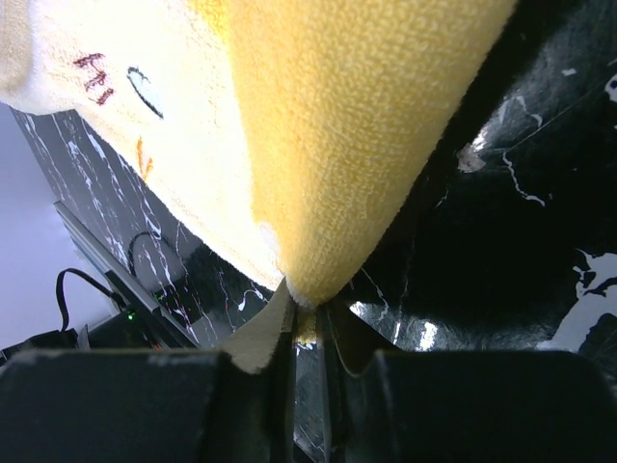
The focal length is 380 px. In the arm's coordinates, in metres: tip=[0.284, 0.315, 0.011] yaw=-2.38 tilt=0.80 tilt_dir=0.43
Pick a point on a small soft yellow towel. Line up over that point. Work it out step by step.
Small soft yellow towel: pixel (283, 122)
Where the gripper would land: (317, 278)
Offset right in the image ≈ 0.015 m, ignoring height (the point only appears left of the landing spot because of the viewpoint)
Offset up in the image ≈ 0.074 m
Image right, in the arm's axes = (cos(yaw), sin(yaw)) = (cos(-2.38), sin(-2.38)) = (-0.724, -0.690)
Image up, in the arm's axes = (-sin(yaw), cos(yaw)) = (0.690, -0.724)
Move = offset right × image right + offset up × image up = 0.015 × (-0.724, -0.690) + 0.074 × (0.690, -0.724) = (0.040, -0.064) m
New position = tip + move = (0.284, 0.315) + (0.040, -0.064) = (0.324, 0.251) m
Length of the move = √(0.040² + (-0.064)²) = 0.075 m
Lined up before moving (within 0.02 m)? 0.075 ≥ 0.02, so no
